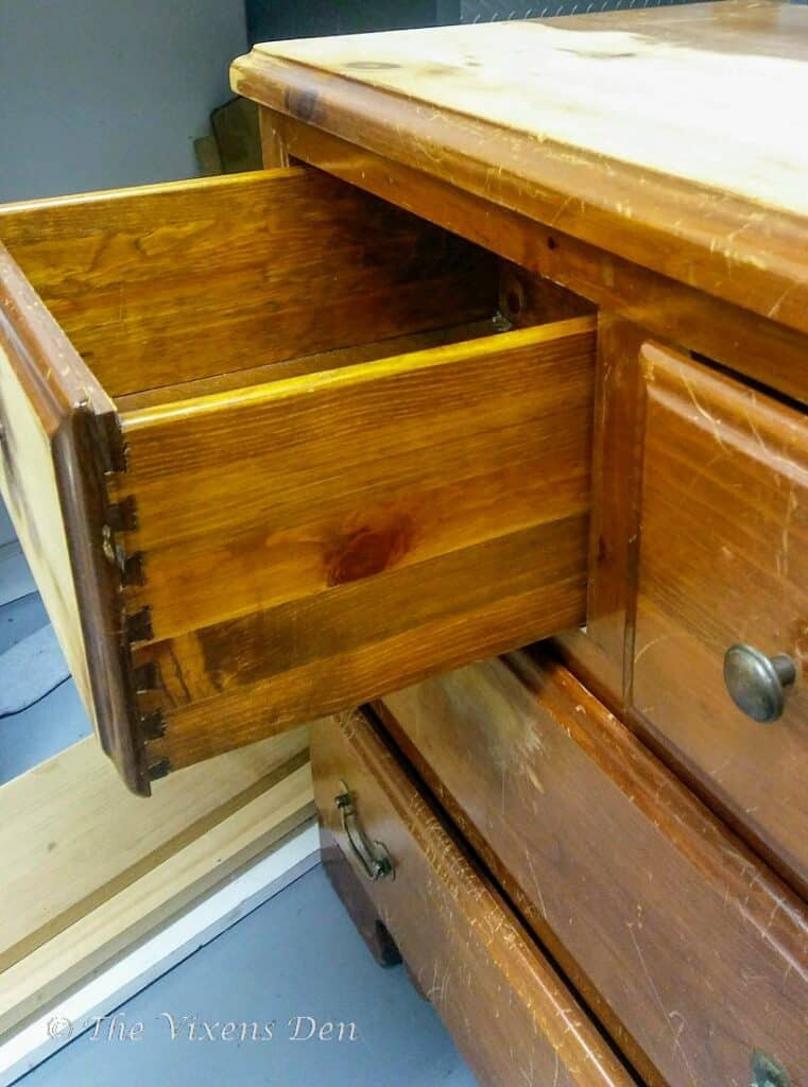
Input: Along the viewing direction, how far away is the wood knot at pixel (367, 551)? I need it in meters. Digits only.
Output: 0.712
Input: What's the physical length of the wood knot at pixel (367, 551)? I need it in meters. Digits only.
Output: 0.044
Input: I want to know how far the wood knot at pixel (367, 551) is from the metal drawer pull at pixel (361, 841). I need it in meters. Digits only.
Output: 0.489
